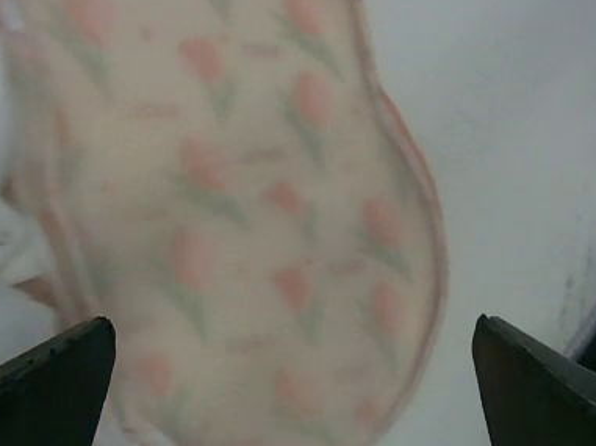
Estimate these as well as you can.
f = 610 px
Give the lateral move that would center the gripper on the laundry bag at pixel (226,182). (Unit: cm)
Left 4.3 centimetres.

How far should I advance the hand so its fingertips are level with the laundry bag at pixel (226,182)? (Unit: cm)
13.0 centimetres.

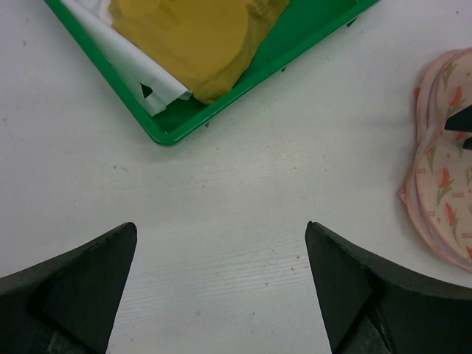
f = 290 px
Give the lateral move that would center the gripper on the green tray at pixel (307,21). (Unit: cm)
Right 10.1 centimetres.

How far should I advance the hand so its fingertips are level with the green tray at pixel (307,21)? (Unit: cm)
33.9 centimetres.

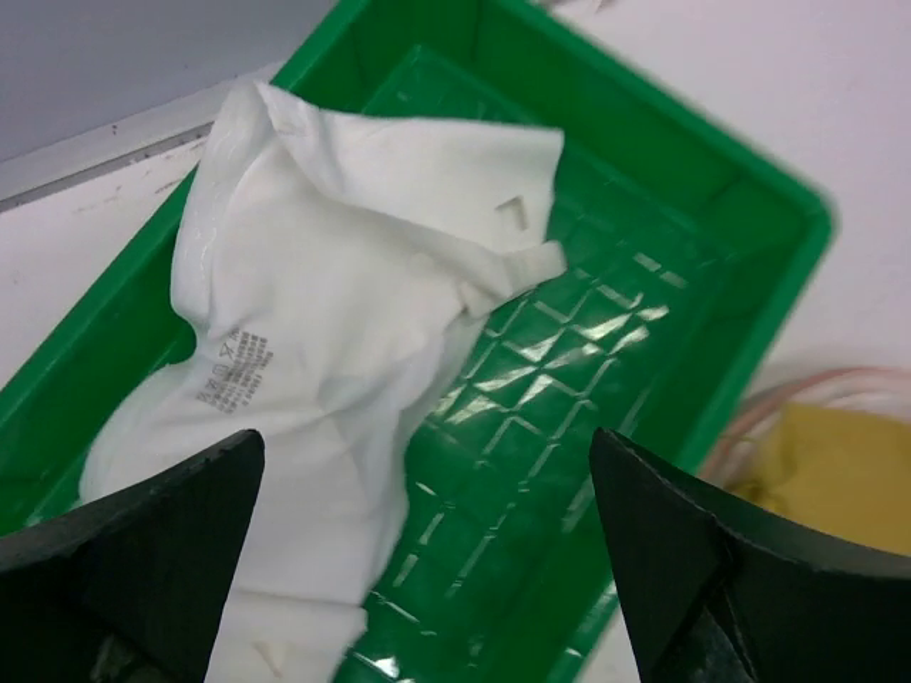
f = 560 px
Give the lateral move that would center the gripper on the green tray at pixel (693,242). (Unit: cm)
Right 13.5 centimetres.

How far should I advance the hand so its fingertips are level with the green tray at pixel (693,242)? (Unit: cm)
16.2 centimetres.

